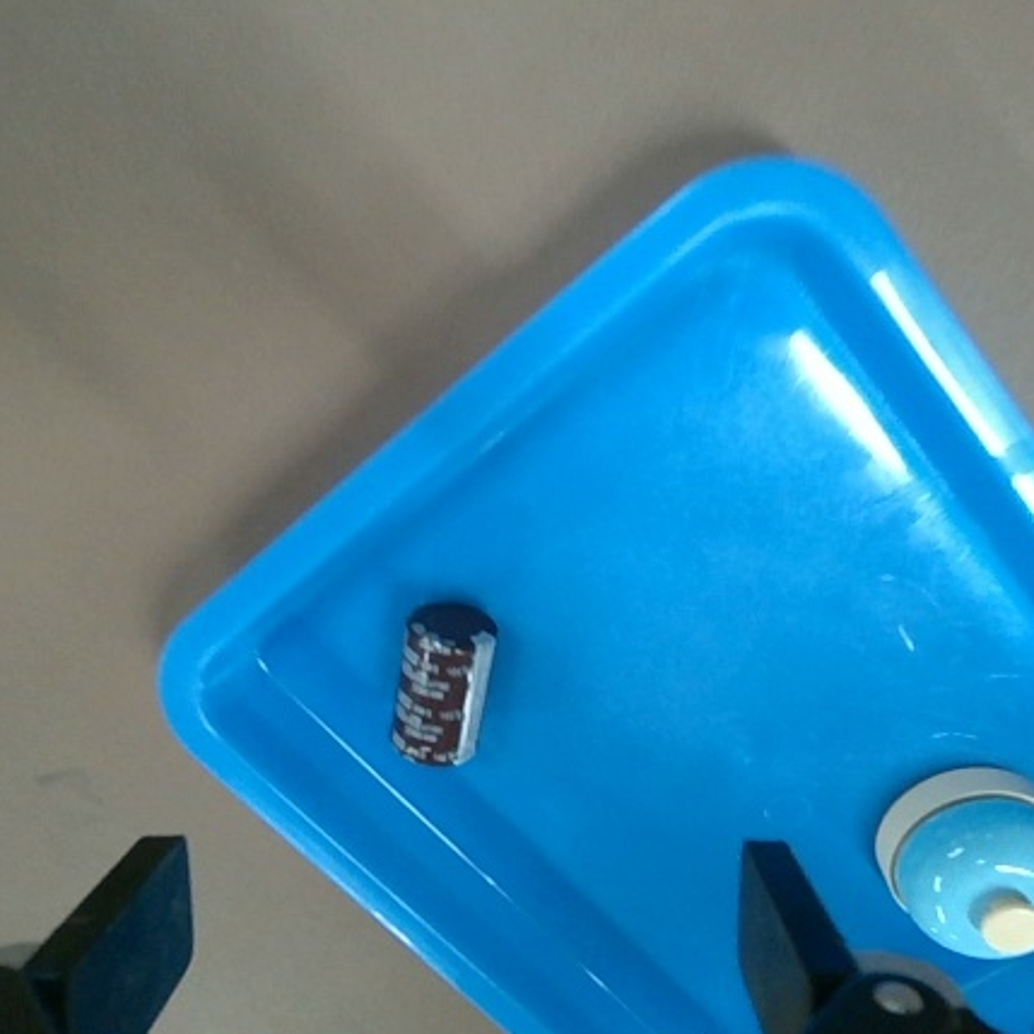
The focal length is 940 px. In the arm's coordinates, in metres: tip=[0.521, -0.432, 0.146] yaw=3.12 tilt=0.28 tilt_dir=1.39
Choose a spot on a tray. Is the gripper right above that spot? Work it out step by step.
Tray: at (774, 550)
Going straight down, the gripper lands at: (512, 562)
Gap right in the image ≈ 0.084 m
Gap up in the image ≈ 0.004 m
Image right, in the arm's axes = (cos(yaw), sin(yaw)) = (cos(3.12), sin(3.12)) = (-1.000, 0.022)
Image up, in the arm's axes = (-sin(yaw), cos(yaw)) = (-0.022, -1.000)
Move = gap right · image right + gap up · image up = 0.084 · (-1.000, 0.022) + 0.004 · (-0.022, -1.000) = (-0.084, -0.002) m
Target = tip + move = (0.521, -0.432) + (-0.084, -0.002) = (0.437, -0.434) m
Distance to move = √((-0.084)² + (-0.002)²) = 0.084 m
Lined up (within 0.02 m)? 0.084 ≥ 0.02, so no
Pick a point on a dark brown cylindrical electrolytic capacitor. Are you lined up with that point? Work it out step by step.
Dark brown cylindrical electrolytic capacitor: at (449, 642)
Going straight down, the gripper lands at: (512, 562)
Gap right in the image ≈ -0.019 m
Gap up in the image ≈ -0.015 m
Image right, in the arm's axes = (cos(yaw), sin(yaw)) = (cos(3.12), sin(3.12)) = (-1.000, 0.022)
Image up, in the arm's axes = (-sin(yaw), cos(yaw)) = (-0.022, -1.000)
Move = gap right · image right + gap up · image up = -0.019 · (-1.000, 0.022) + (-0.015) · (-0.022, -1.000) = (0.019, 0.015) m
Target = tip + move = (0.521, -0.432) + (0.019, 0.015) = (0.540, -0.417) m
Distance to move = √(0.019² + 0.015²) = 0.024 m
Lined up (within 0.02 m)? 0.024 ≥ 0.02, so no
